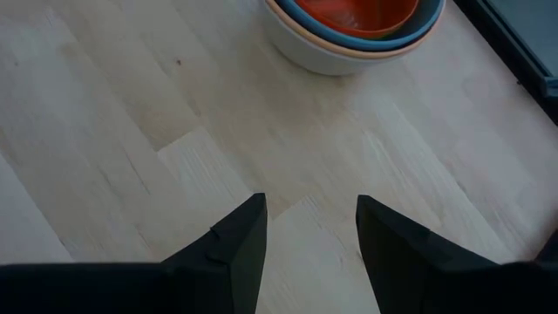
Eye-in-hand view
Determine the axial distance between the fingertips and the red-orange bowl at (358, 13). 223 mm.
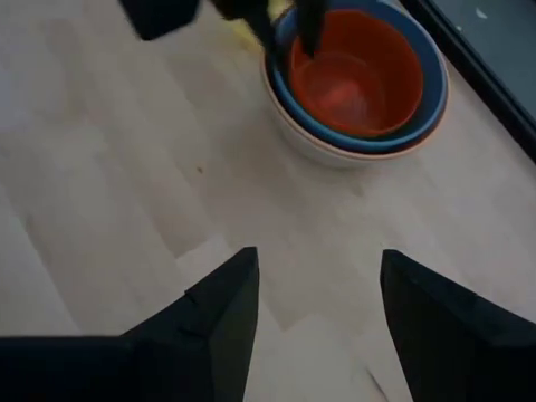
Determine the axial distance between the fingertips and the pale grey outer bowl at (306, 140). 194 mm.
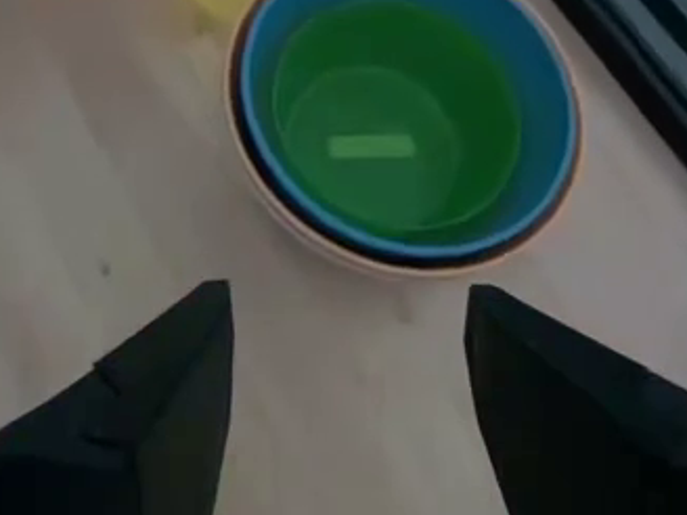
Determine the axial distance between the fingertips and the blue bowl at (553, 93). 212 mm.
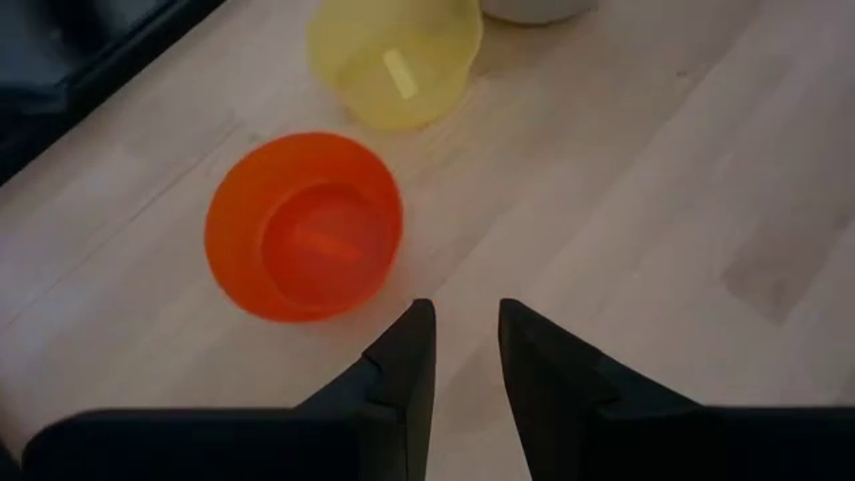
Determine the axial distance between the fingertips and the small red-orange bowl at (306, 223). 191 mm.
